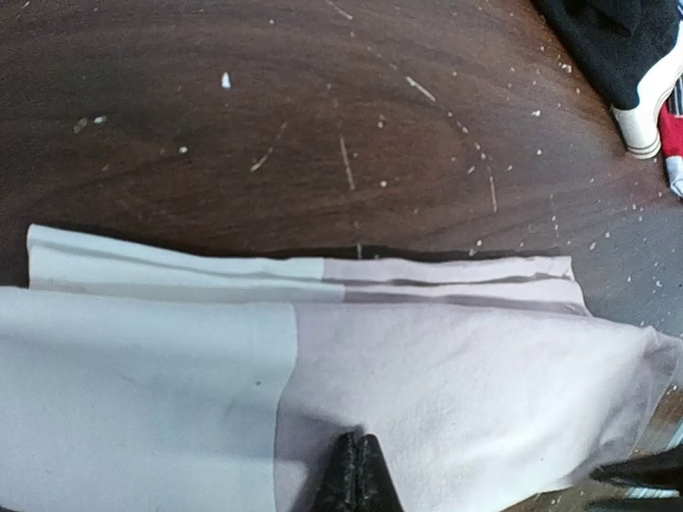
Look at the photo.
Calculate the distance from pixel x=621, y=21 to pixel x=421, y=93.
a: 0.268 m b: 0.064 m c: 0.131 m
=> c
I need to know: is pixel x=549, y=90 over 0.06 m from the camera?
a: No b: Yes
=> b
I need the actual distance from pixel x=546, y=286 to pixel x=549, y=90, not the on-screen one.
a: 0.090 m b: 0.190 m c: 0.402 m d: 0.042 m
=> a
